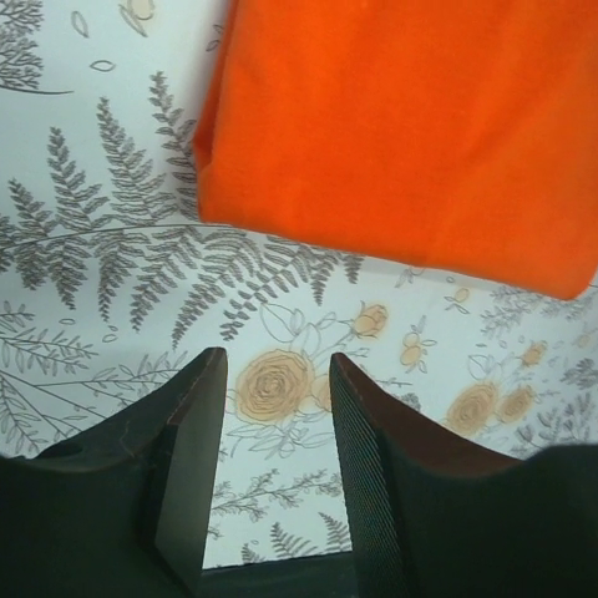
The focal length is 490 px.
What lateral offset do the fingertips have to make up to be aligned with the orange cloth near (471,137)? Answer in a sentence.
Laterally, the orange cloth lies away from the gripper tips by 78 mm right.

